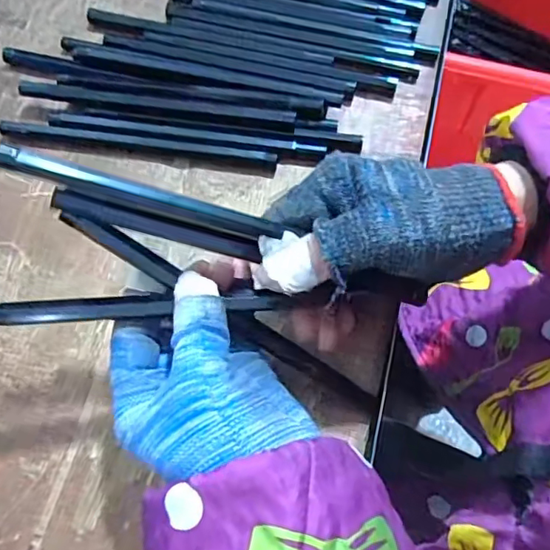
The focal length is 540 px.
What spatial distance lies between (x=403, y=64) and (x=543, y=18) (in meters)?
0.95

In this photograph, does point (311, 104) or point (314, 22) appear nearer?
point (311, 104)

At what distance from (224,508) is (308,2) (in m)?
0.37

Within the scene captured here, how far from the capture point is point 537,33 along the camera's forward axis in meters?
1.13

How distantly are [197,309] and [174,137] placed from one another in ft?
0.55

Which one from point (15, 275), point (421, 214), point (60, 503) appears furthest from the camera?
point (15, 275)

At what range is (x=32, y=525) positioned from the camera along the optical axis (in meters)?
0.28

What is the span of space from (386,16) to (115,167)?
0.761ft

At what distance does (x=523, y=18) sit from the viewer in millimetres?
1129

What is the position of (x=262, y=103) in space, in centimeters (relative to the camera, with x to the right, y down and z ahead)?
(-0.9, -11.4, 36.3)

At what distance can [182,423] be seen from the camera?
209 millimetres

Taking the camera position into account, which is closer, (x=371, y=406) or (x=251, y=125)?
(x=371, y=406)

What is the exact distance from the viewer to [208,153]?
14.19 inches

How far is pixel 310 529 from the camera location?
7.47 inches

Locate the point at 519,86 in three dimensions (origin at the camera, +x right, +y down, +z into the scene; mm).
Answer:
(324, -250, 715)

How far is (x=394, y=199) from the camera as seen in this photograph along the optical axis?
23.9cm

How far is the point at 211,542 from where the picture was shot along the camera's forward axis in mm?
191

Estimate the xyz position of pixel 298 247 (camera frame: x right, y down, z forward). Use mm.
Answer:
(11, -13, 254)

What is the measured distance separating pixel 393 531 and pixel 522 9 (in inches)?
47.45

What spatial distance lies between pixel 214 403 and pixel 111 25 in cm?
32.6

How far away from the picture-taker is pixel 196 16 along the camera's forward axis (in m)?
0.41

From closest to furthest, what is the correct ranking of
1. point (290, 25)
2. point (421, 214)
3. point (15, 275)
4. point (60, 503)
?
point (421, 214), point (60, 503), point (15, 275), point (290, 25)

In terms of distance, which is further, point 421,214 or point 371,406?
point 371,406
